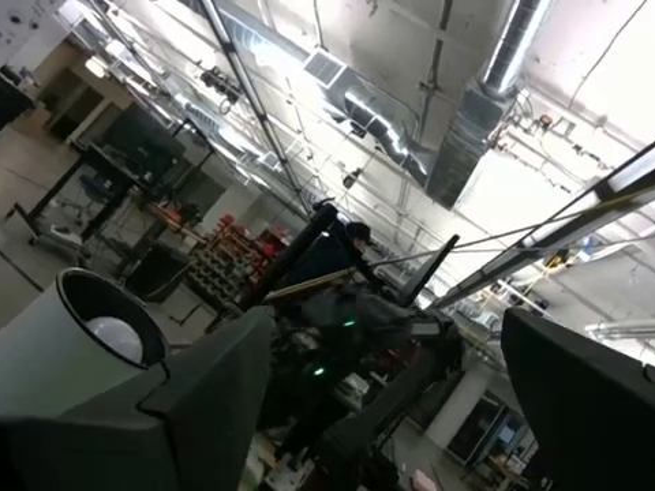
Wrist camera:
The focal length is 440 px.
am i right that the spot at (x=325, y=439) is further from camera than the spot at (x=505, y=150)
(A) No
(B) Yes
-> A
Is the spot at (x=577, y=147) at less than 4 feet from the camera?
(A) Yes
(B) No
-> B
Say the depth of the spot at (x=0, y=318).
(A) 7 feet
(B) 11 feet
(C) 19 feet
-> A
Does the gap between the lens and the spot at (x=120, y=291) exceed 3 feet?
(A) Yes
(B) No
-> B
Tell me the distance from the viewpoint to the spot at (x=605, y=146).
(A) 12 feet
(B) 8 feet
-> B
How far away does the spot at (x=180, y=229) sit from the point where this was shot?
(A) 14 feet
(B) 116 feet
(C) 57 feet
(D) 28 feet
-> A
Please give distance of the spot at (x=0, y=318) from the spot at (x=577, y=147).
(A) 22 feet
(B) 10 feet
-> B
